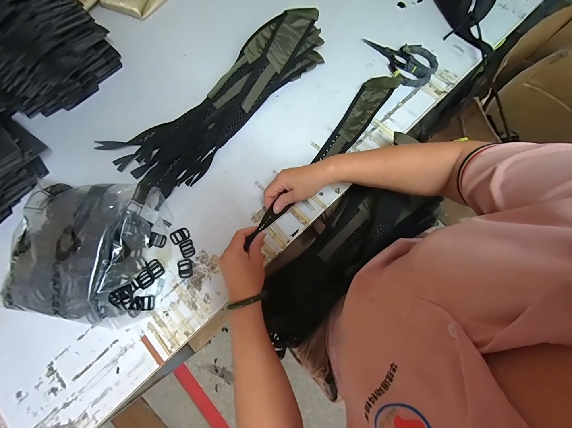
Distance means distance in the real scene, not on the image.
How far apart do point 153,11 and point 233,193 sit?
0.547 meters

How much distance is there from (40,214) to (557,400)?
73.3cm

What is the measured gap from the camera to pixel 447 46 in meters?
0.586

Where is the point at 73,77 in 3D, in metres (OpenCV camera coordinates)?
(-0.470, -0.302, 0.539)

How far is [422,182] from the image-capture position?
374 mm

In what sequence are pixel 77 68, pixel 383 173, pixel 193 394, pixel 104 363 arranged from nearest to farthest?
pixel 383 173
pixel 104 363
pixel 77 68
pixel 193 394

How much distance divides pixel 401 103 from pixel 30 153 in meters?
0.802

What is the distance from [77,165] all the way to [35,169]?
0.083 metres

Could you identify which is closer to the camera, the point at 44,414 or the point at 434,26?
the point at 44,414

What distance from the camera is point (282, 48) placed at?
1.787 feet

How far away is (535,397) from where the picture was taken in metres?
0.153

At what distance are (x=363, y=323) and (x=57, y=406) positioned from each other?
55.2cm

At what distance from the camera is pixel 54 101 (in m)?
0.550

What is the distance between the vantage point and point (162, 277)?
476 millimetres

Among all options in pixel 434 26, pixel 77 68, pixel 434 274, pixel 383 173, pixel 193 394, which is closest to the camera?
pixel 434 274

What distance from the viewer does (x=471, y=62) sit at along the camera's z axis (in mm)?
578

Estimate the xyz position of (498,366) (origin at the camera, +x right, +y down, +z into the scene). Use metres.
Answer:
(0.152, 0.109, 0.174)

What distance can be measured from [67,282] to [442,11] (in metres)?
1.005

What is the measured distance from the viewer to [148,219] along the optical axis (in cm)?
49.2

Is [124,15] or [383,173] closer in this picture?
[383,173]

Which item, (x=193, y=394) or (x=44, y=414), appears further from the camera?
(x=193, y=394)

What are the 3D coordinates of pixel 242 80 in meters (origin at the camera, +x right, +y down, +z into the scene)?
(-0.095, -0.291, 0.529)

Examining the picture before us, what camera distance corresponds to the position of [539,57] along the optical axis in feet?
3.313
